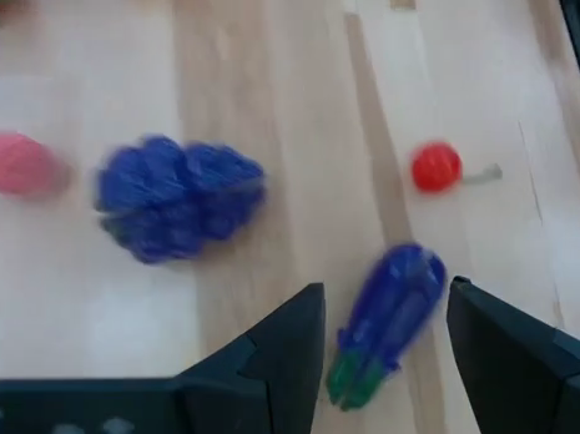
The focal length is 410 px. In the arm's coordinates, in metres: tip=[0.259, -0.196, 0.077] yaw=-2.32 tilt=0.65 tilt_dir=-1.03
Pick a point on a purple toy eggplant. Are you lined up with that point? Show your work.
Purple toy eggplant: at (406, 284)
Going straight down, the gripper lands at: (331, 317)
Offset right in the picture ≈ 0.025 m
Offset up in the picture ≈ 0.011 m
Picture right, in the arm's axes = (cos(yaw), sin(yaw)) = (cos(-2.32), sin(-2.32)) = (-0.681, -0.732)
Picture up, in the arm's axes = (-sin(yaw), cos(yaw)) = (0.732, -0.681)
Move = offset right × picture right + offset up × picture up = 0.025 × (-0.681, -0.732) + 0.011 × (0.732, -0.681) = (-0.009, -0.026) m
Goal = tip + move = (0.259, -0.196) + (-0.009, -0.026) = (0.250, -0.222) m
Distance to move = √((-0.009)² + (-0.026)²) = 0.028 m
Lined up (within 0.02 m)? 0.028 ≥ 0.02, so no
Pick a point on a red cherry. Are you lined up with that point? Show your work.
Red cherry: at (435, 161)
Going straight down, the gripper lands at: (331, 317)
Offset right in the picture ≈ 0.045 m
Offset up in the picture ≈ 0.072 m
Picture right, in the arm's axes = (cos(yaw), sin(yaw)) = (cos(-2.32), sin(-2.32)) = (-0.681, -0.732)
Picture up, in the arm's axes = (-sin(yaw), cos(yaw)) = (0.732, -0.681)
Move = offset right × picture right + offset up × picture up = 0.045 × (-0.681, -0.732) + 0.072 × (0.732, -0.681) = (0.022, -0.082) m
Goal = tip + move = (0.259, -0.196) + (0.022, -0.082) = (0.281, -0.278) m
Distance to move = √(0.022² + (-0.082)²) = 0.085 m
Lined up (within 0.02 m)? 0.085 ≥ 0.02, so no
